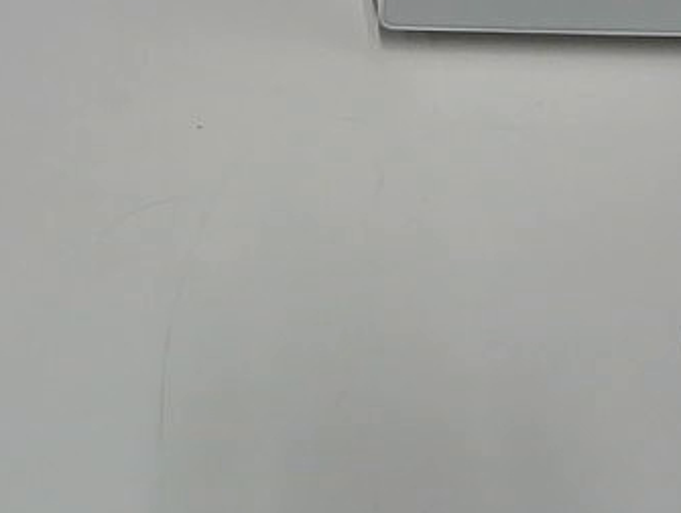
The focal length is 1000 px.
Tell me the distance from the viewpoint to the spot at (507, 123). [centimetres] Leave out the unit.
51.3
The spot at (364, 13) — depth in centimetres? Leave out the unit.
56.6
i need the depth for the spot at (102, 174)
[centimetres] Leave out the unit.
48.4
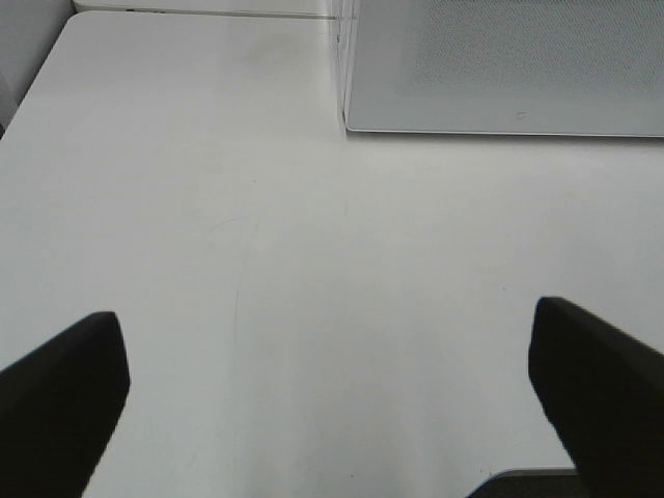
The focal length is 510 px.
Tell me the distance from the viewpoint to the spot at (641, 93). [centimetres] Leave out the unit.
51.0
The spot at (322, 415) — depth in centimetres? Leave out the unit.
35.7
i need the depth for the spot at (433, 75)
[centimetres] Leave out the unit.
48.2
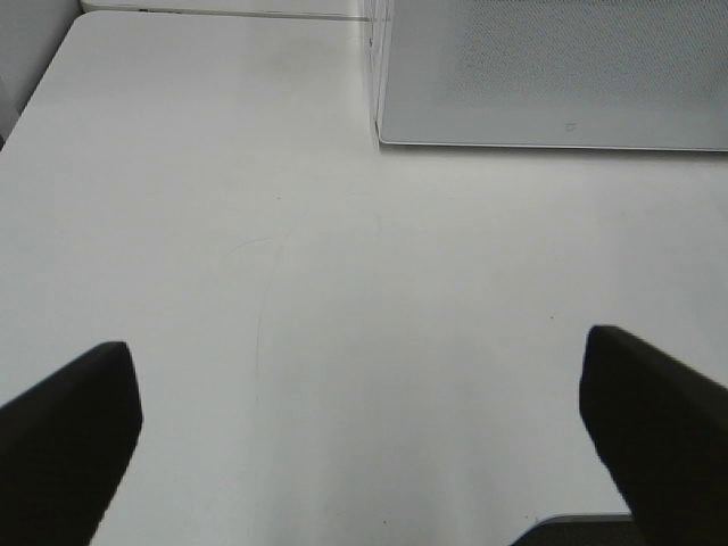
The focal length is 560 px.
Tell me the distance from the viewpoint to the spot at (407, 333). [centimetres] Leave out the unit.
41.6
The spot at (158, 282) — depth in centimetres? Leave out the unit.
43.3
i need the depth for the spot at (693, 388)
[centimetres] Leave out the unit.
9.1
